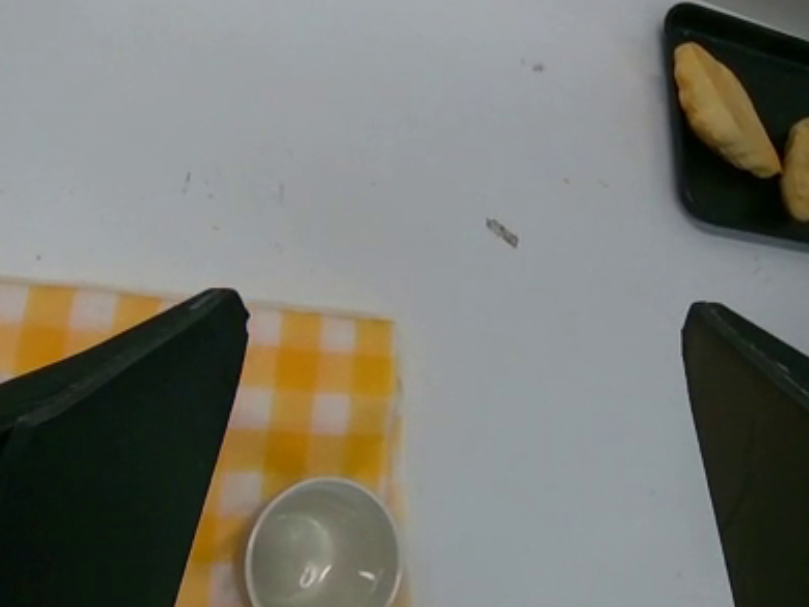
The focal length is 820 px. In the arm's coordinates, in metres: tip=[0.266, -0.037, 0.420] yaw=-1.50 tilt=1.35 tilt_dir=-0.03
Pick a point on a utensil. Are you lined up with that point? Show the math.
Utensil: at (323, 543)
Where the gripper would land, going straight down: (195, 512)
Offset right in the picture ≈ 0.065 m
Offset up in the picture ≈ -0.018 m
Picture right, in the arm's axes = (cos(yaw), sin(yaw)) = (cos(-1.50), sin(-1.50)) = (0.071, -0.997)
Picture up, in the arm's axes = (-sin(yaw), cos(yaw)) = (0.997, 0.071)
Move = offset right * picture right + offset up * picture up = 0.065 * (0.071, -0.997) + (-0.018) * (0.997, 0.071) = (-0.013, -0.066) m
New position = tip + move = (0.266, -0.037) + (-0.013, -0.066) = (0.253, -0.103) m
Length of the move = sqrt((-0.013)^2 + (-0.066)^2) = 0.067 m
Lined up (within 0.02 m)? 0.067 >= 0.02, so no
